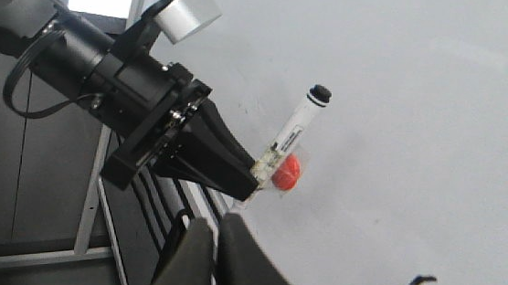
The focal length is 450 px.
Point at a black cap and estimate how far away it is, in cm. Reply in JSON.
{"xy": [320, 93], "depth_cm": 29.0}
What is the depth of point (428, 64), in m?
0.32
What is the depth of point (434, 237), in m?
0.31
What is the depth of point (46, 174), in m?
1.13
